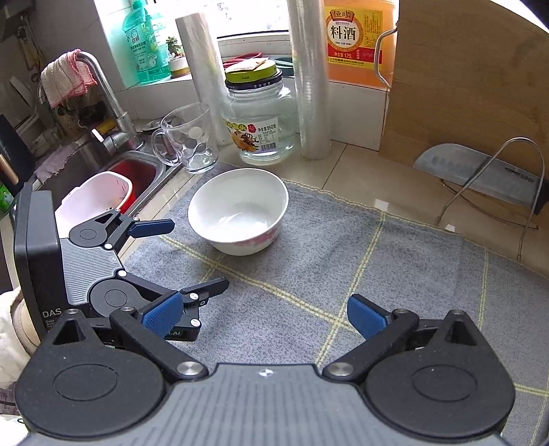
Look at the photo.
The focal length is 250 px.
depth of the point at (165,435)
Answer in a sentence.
Relative to the camera, the point at (165,435) sits at a depth of 3.2 centimetres.
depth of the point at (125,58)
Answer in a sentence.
Relative to the camera, the point at (125,58) sits at a depth of 48.4 centimetres.
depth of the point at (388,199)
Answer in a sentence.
Relative to the camera, the point at (388,199) sits at a depth of 30.5 centimetres.
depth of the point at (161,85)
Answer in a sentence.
Relative to the camera, the point at (161,85) sits at a depth of 49.2 centimetres.
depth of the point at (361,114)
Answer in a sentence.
Relative to the camera, the point at (361,114) sits at a depth of 33.8 centimetres.
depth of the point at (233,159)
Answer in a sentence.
Relative to the camera, the point at (233,159) sits at a depth of 40.4 centimetres.
